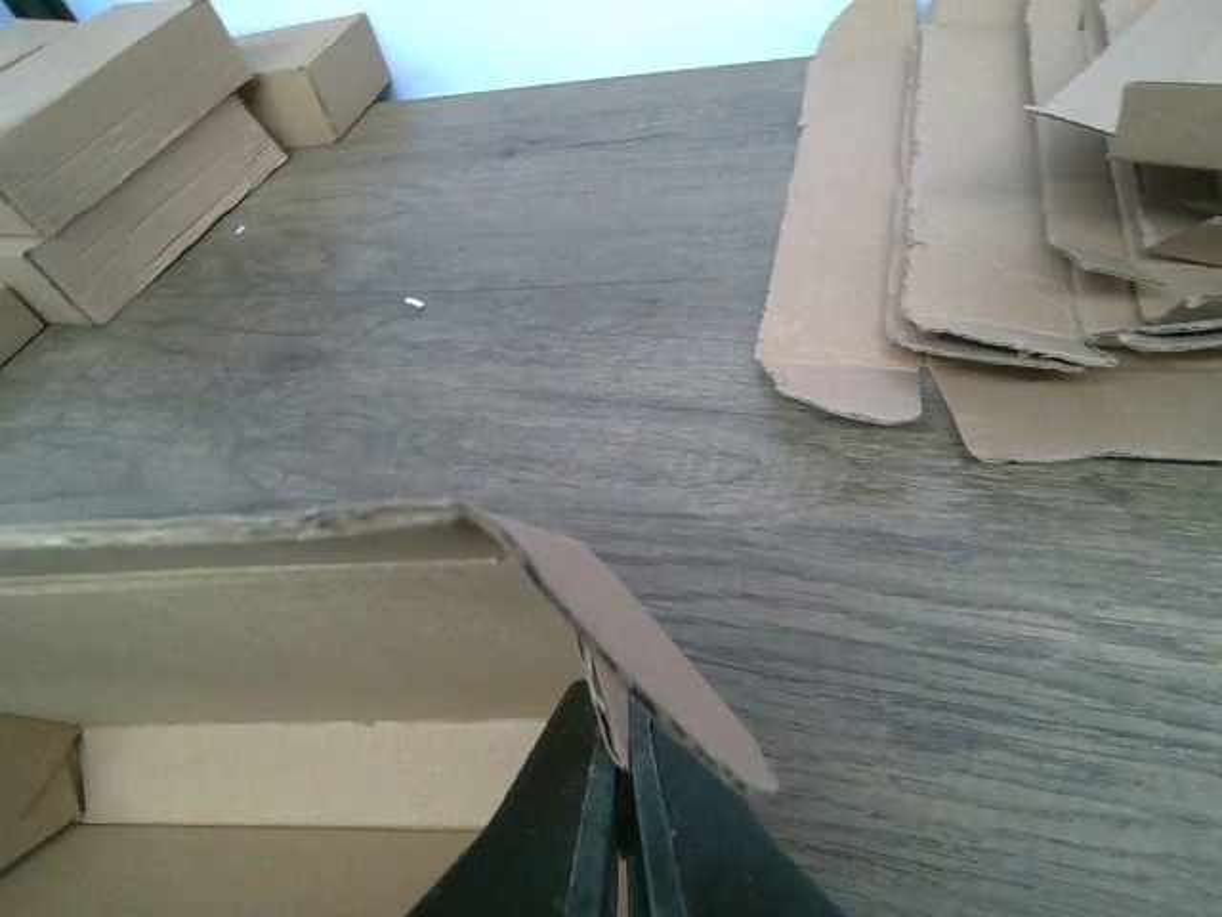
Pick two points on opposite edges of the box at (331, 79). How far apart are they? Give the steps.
Real size: about 10.9 cm
Endpoints: (243, 96), (386, 70)
Size in pixels = sqrt((386 - 243)^2 + (96 - 70)^2) = 145 px
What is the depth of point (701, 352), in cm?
30.0
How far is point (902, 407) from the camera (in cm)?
23.3
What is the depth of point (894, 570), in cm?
22.0
